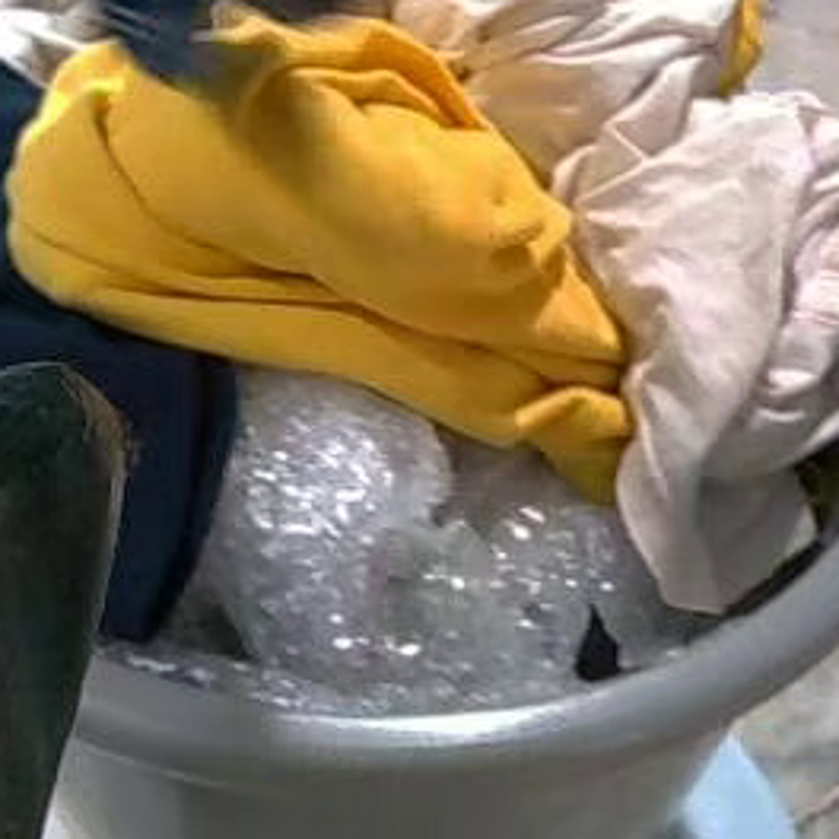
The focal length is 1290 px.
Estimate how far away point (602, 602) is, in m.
0.35
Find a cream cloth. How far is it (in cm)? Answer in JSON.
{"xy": [707, 265], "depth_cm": 37.4}
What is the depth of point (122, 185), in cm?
29.4
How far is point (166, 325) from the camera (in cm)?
29.8
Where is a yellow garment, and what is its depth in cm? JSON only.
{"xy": [322, 220], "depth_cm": 29.4}
